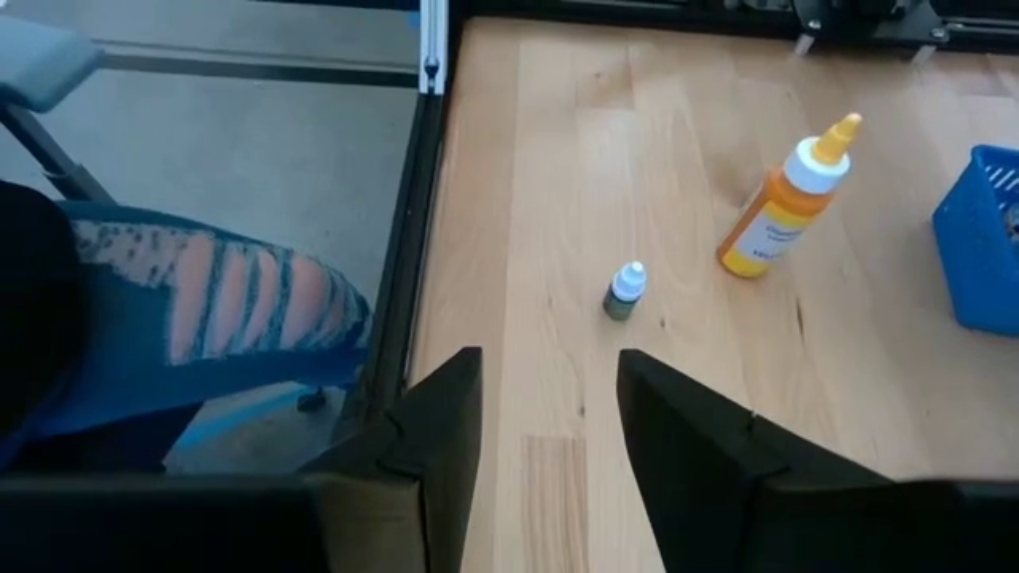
Q: The yellow squeeze bottle at (788,198) length? Reply in plain English.
A: In real life, the yellow squeeze bottle at (788,198) is about 11.5 cm long.
Q: I need the width of the yellow squeeze bottle at (788,198). Reply in plain English.
A: Edge to edge, the yellow squeeze bottle at (788,198) spans 3.4 cm.
Q: Please compute the straight-line distance between the small dropper bottle at (624,290) and the yellow squeeze bottle at (788,198). Reply in plain English.
A: In the real scene, the small dropper bottle at (624,290) and the yellow squeeze bottle at (788,198) are separated by 9.9 cm, point to point.
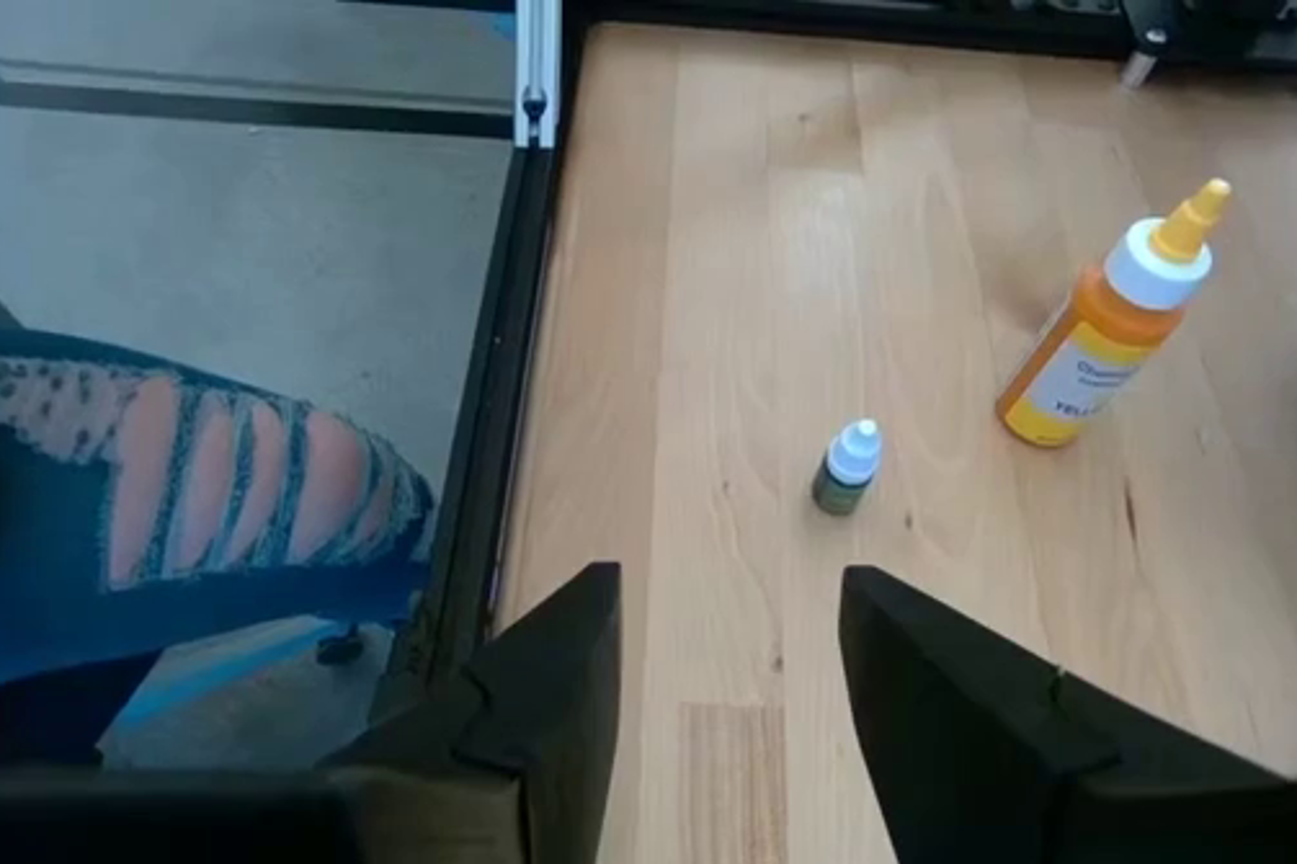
Q: Please compute the straight-line distance between the yellow squeeze bottle at (1099,326) and the small dropper bottle at (844,465). Reply in plain English.
A: In the real scene, the yellow squeeze bottle at (1099,326) and the small dropper bottle at (844,465) are separated by 9.6 cm, point to point.
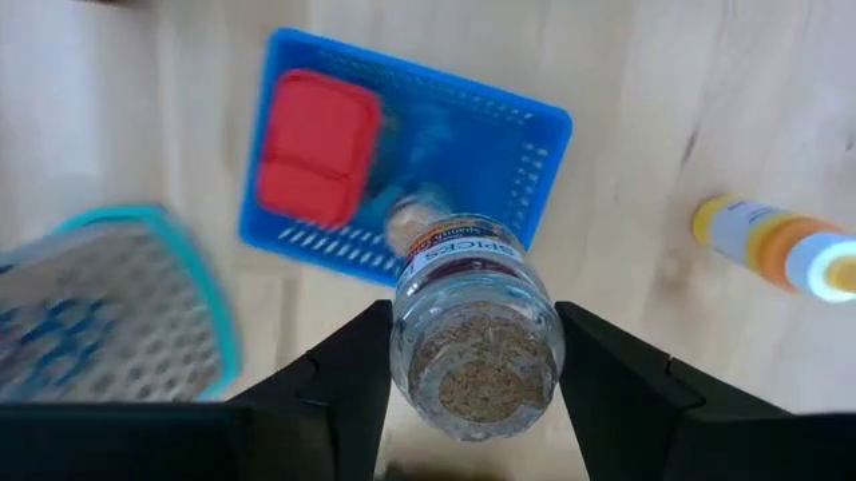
Q: Please compute the straight-line distance between the spice jar at (471,333) and the blue tray at (537,134). Reply in plain English.
A: In the real scene, the spice jar at (471,333) and the blue tray at (537,134) are separated by 18.0 cm, point to point.
